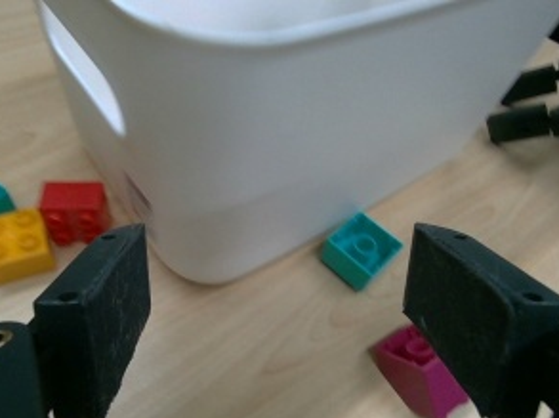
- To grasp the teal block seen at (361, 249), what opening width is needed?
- I'd estimate 3.0cm.
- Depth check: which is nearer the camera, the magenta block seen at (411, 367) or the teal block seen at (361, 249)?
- The magenta block is in front.
